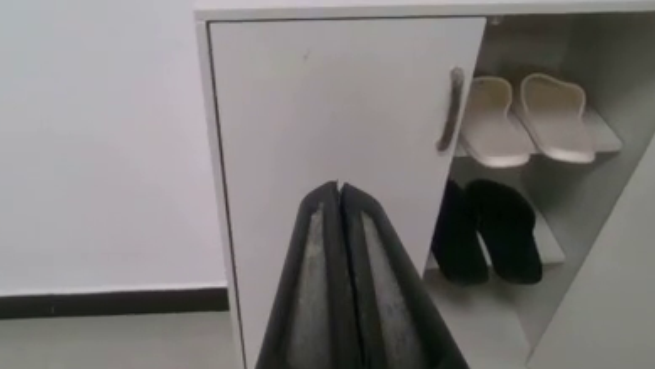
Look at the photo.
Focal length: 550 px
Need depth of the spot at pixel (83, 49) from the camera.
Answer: Approximately 31.4 inches.
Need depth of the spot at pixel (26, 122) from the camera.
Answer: Approximately 33.8 inches.
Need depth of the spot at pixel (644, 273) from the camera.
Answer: Approximately 29.3 inches.
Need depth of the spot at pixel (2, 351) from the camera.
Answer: Approximately 43.0 inches.
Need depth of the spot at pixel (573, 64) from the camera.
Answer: Approximately 34.0 inches.
